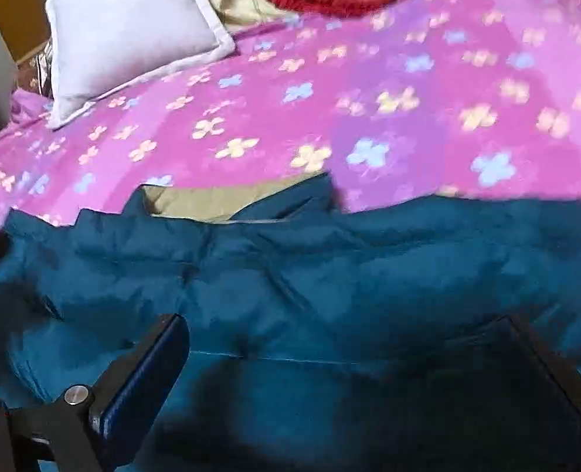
- is point [138, 327] more distant from the lens than the bed at [449, 102]
(yes/no)
- No.
- Report the point-to-point distance between the bed at [449, 102] and point [294, 206].
- 21 cm.
- I'd like the distance from the camera to point [211, 318].
- 18 cm.
- Please report the distance between the lens and point [63, 141].
- 56 cm.
